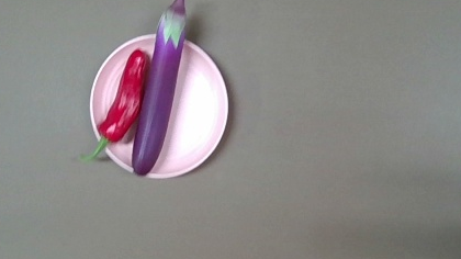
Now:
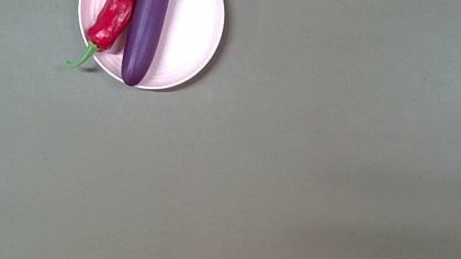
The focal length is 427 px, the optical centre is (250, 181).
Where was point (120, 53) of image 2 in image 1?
[130, 143]
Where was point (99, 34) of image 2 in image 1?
[110, 128]
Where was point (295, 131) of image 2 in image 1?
[304, 209]
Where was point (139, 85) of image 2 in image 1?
[150, 173]
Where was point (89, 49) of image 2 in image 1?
[101, 143]
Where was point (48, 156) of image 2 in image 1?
[66, 243]
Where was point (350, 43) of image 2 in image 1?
[353, 121]
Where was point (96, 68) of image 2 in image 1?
[107, 159]
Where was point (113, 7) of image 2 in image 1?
[122, 102]
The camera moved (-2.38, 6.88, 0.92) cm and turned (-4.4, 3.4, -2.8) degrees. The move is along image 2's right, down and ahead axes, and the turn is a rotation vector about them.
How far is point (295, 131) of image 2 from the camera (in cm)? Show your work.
Match in image 1: (304, 209)
Lens distortion: small
With the camera's turn undone = (304, 209) rotated by (4.4, -3.4, 2.8) degrees = (278, 178)
Parallax in y = 178 − 131 = 47 px
Pixels from centre = 178 − 181 = -3 px
Depth = (focal length × move down − pixels from centre × move ahead) ÷ parallax = (427 × 6.88 − (-3) × 0.92) ÷ 47 = (2937.76 − (-2.76)) ÷ 47 = 2940.52 ÷ 47 = 62.6 cm
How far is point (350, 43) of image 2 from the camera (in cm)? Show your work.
Match in image 1: (353, 121)
Lens distortion: small
With the camera's turn undone = (353, 121) rotated by (4.4, -3.4, 2.8) degrees = (331, 93)
Parallax in y = 93 − 43 = 50 px
Pixels from centre = 93 − 181 = -88 px
Depth = (focal length × move down − pixels from centre × move ahead) ÷ parallax = (427 × 6.88 − (-88) × 0.92) ÷ 50 = (2937.76 − (-80.96)) ÷ 50 = 3018.72 ÷ 50 = 60.4 cm
